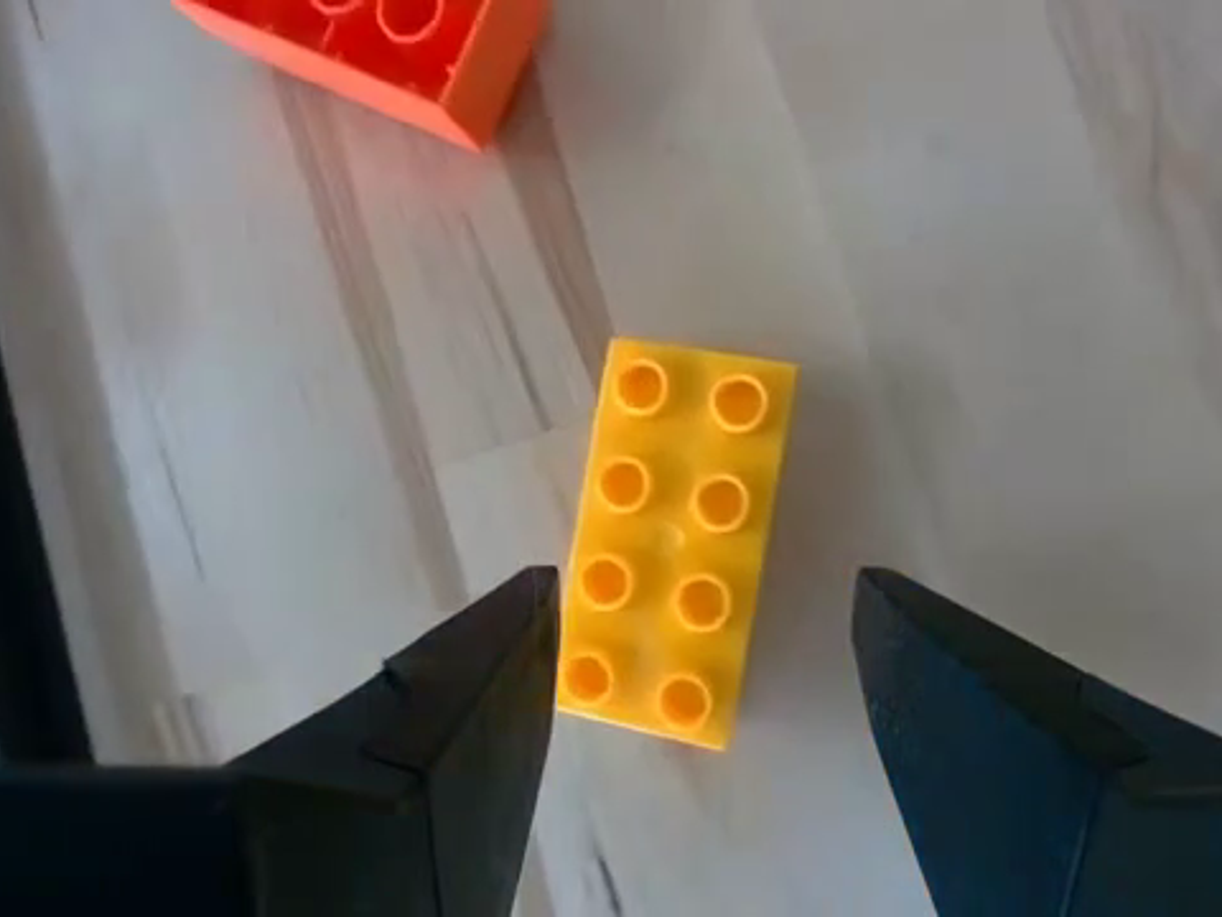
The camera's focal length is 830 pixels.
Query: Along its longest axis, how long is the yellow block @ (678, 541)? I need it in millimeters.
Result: Best guess, 63 millimeters.
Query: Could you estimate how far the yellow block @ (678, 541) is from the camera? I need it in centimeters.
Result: 13.5 centimeters, roughly.
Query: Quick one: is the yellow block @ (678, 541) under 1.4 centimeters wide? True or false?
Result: False.
